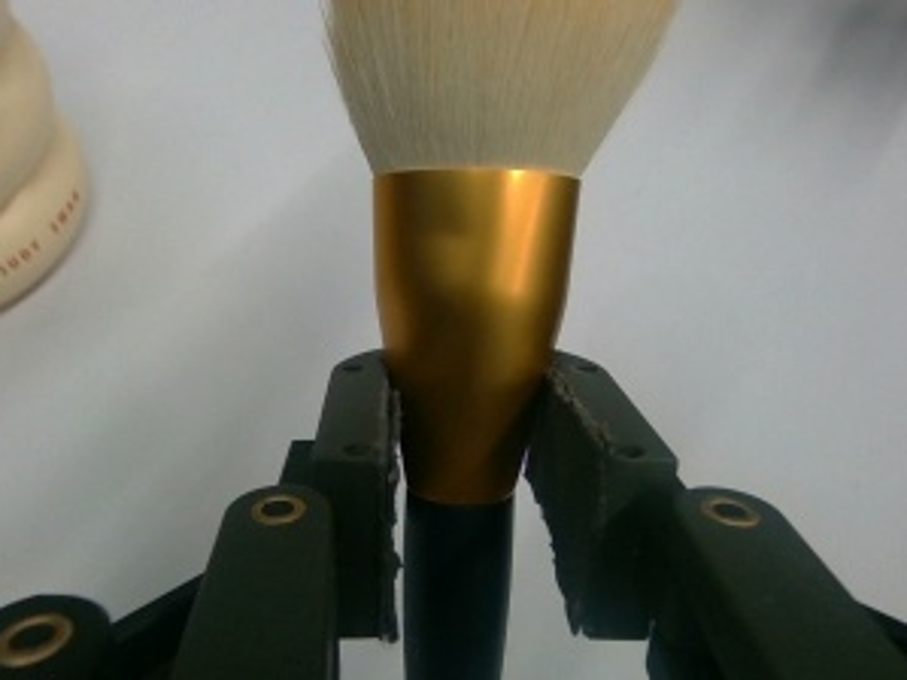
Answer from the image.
Estimate how far from the lens the gold ferrule located at [474, 226] is. Use centimeters. A rough figure will do. Leave out the unit.
9

Work out how long the gold ferrule located at [474, 226] is. Use centimeters. A rough figure will do. Leave out the unit.
4

Tell me the distance from the viewpoint to the brush located at [489, 83]. Use centimeters. A rough figure will do. Leave out the unit.
8

Am I right that the gold ferrule located at [474, 226] is wider than 6 centimeters? Yes or no?
no

